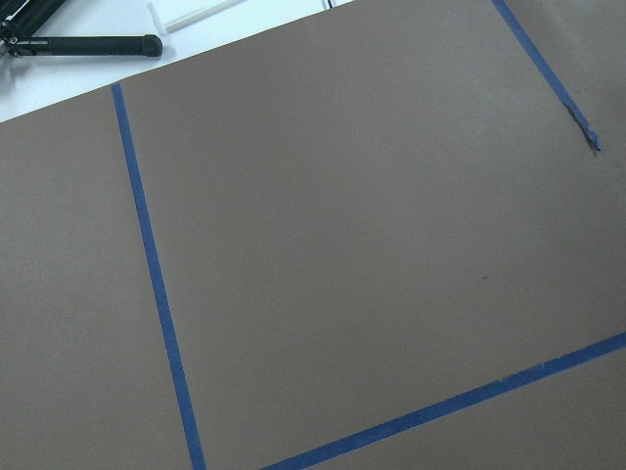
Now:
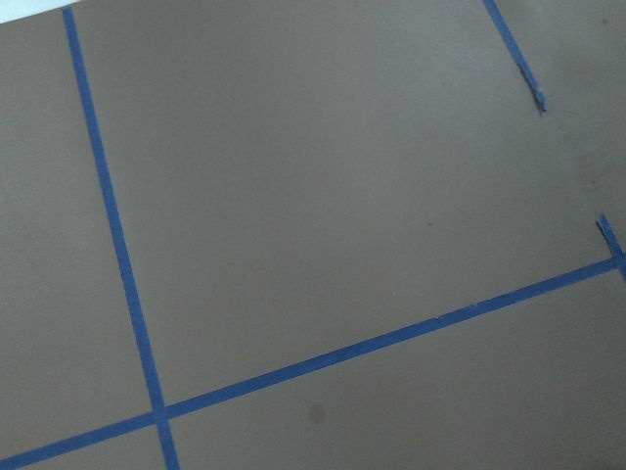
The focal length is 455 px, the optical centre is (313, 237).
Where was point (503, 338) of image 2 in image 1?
[578, 402]
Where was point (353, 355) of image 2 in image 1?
[410, 426]
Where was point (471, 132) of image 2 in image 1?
[521, 178]
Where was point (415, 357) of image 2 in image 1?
[479, 427]
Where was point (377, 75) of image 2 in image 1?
[415, 127]
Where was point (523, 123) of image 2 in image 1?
[577, 165]
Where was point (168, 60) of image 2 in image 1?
[208, 127]
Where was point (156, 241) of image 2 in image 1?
[199, 307]
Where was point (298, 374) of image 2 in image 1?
[352, 448]
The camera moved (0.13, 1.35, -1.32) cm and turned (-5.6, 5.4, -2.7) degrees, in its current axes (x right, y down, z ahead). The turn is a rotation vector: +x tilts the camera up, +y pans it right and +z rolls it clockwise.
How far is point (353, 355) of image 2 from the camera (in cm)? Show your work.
Match in image 1: (410, 426)
Lens distortion: small
With the camera's turn undone = (410, 426) rotated by (5.6, -5.4, 2.7) degrees = (356, 377)
Disparity in y = 377 - 355 = 22 px
Pixels from centre = 377 - 237 = 140 px
Depth = (focal length × move down - pixels from centre × move ahead) / disparity = (455 × 1.35 - 140 × (-1.32)) / 22 = (614.25 - (-184.8)) / 22 = 799.05 / 22 = 36.3 cm
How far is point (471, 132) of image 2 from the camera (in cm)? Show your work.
Match in image 1: (521, 178)
Lens distortion: small
With the camera's turn undone = (521, 178) rotated by (5.6, -5.4, 2.7) degrees = (478, 144)
Disparity in y = 144 - 132 = 12 px
Pixels from centre = 144 - 237 = -93 px
Depth = (focal length × move down - pixels from centre × move ahead) / disparity = (455 × 1.35 - (-93) × (-1.32)) / 12 = (614.25 - 122.76) / 12 = 491.49 / 12 = 41.0 cm
